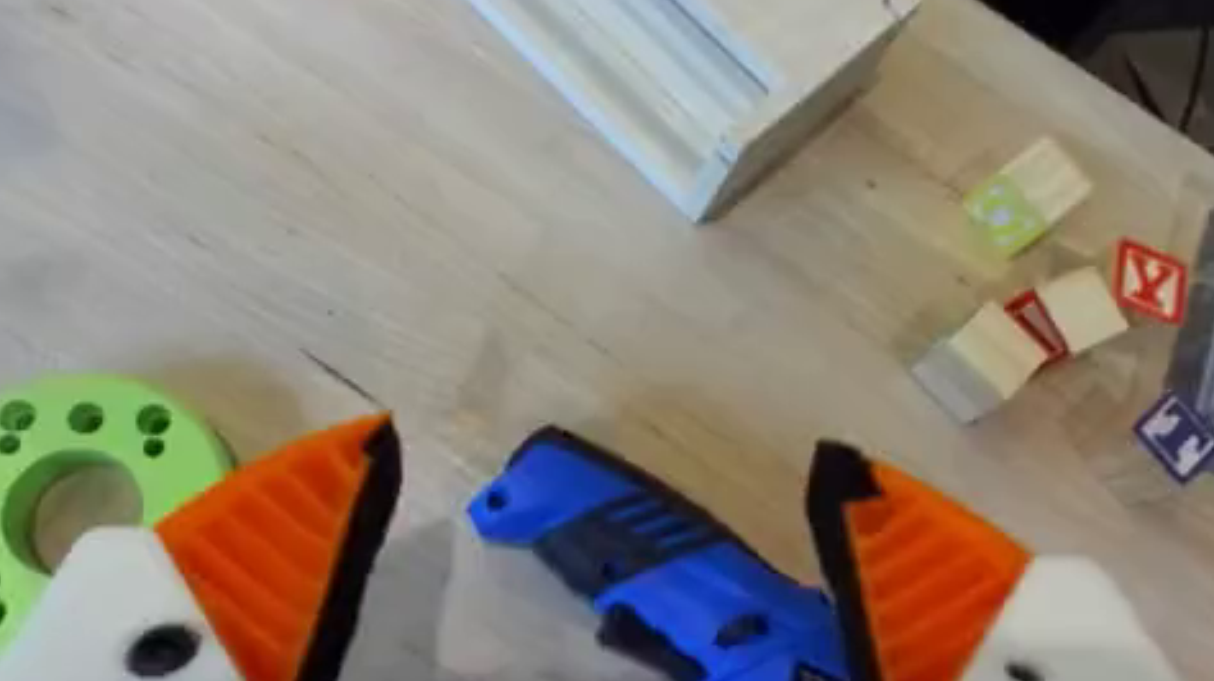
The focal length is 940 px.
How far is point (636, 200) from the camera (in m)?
0.369
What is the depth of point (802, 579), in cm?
33.3
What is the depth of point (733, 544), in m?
0.299
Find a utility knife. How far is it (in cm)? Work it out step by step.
Pixel: (677, 602)
Edges: (669, 676), (756, 553)
Size in pixels = √((756 - 669)² + (676 - 553)²) = 151 px
Actual size ≈ 4.7 cm
Distance from the camera = focal length × actual size / size in pixels = 940 × 4.7 / 151 = 29.3 cm
